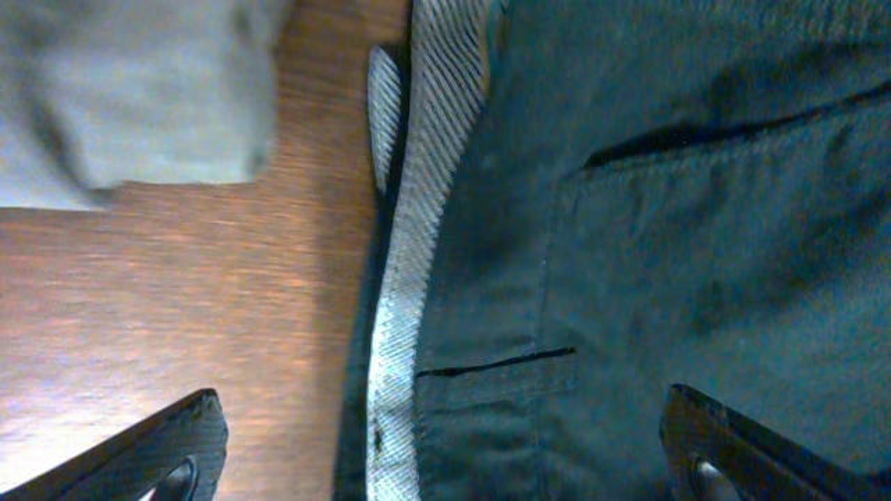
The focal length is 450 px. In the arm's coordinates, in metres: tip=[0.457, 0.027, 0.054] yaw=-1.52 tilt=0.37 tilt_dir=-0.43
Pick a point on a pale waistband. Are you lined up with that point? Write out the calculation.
Pale waistband: pixel (423, 251)
Going straight down, the gripper lands at: (413, 330)
Offset right in the picture ~ 0.004 m
Offset up in the picture ~ 0.027 m
Picture right, in the arm's axes = (cos(yaw), sin(yaw)) = (cos(-1.52), sin(-1.52)) = (0.051, -0.999)
Picture up, in the arm's axes = (-sin(yaw), cos(yaw)) = (0.999, 0.051)
Move = offset right * picture right + offset up * picture up = 0.004 * (0.051, -0.999) + 0.027 * (0.999, 0.051) = (0.027, -0.003) m
Goal = tip + move = (0.457, 0.027) + (0.027, -0.003) = (0.484, 0.024) m
Distance to move = sqrt(0.027**2 + (-0.003)**2) = 0.027 m
Lined up (within 0.02 m)? 0.027 >= 0.02, so no
